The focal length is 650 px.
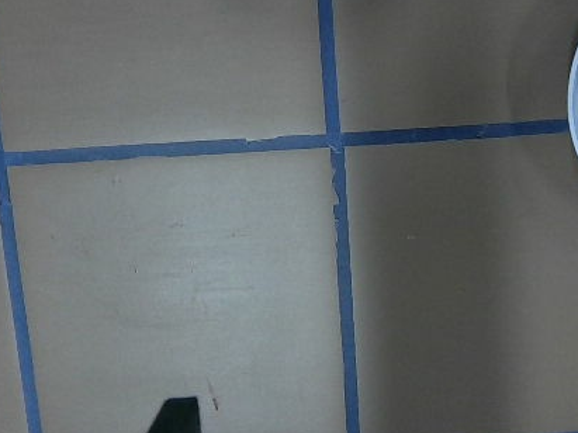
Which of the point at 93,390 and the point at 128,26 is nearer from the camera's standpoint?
the point at 128,26

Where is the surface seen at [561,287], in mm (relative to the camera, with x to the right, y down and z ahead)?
(200, 53, 469)

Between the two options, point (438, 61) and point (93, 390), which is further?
point (93, 390)

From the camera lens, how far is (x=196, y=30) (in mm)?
449

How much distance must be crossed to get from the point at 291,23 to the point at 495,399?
31.6 cm

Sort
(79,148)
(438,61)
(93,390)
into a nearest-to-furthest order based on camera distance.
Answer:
(438,61) → (79,148) → (93,390)

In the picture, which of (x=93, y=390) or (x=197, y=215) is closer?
(x=197, y=215)

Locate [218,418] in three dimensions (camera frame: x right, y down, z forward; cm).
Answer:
(-5.2, 15.3, 51.2)

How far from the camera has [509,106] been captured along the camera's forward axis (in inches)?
17.47

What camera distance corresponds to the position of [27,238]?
0.49 metres

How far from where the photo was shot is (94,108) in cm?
46.7

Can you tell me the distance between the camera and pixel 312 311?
0.49 meters

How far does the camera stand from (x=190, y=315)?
0.50 meters

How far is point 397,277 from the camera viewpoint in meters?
0.48

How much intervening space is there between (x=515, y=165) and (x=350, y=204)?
121 mm

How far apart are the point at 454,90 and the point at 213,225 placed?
19.8cm

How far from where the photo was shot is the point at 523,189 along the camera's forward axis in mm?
456

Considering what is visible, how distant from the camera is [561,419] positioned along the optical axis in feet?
1.61

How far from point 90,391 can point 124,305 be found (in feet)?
0.24

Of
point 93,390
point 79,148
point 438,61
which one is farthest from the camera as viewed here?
point 93,390

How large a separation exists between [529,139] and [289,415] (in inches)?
10.72

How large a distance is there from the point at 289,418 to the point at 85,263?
191 millimetres

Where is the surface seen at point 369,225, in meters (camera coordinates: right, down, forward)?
(0.058, 0.007, 0.470)
